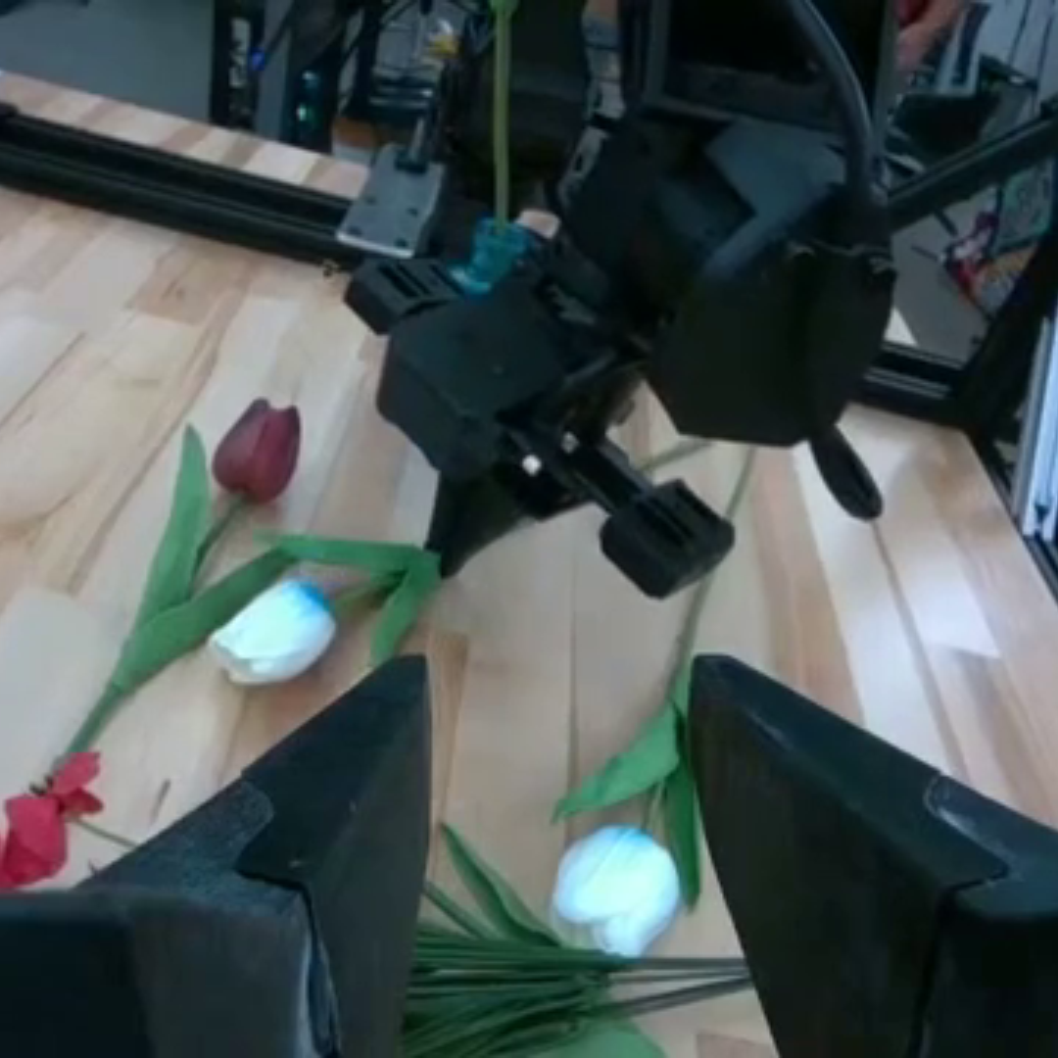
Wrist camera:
To line the white tulip at pixel x=618, y=877 up horizontally with the maroon tulip at pixel x=260, y=454 in the image, which way should it slide, left or right? Answer in JSON.
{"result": "left"}

To set a sponge in the same half of the image as the maroon tulip at pixel x=260, y=454, should the robot put it in the right or left half? Answer in JSON.
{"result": "left"}

Reading the image from its top edge downward, does the maroon tulip at pixel x=260, y=454 come before the white tulip at pixel x=618, y=877? Answer in JSON.
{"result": "yes"}

When a scanner sweeps this picture from top to bottom, does it reach the maroon tulip at pixel x=260, y=454 earlier than the white tulip at pixel x=618, y=877? Answer in JSON.
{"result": "yes"}

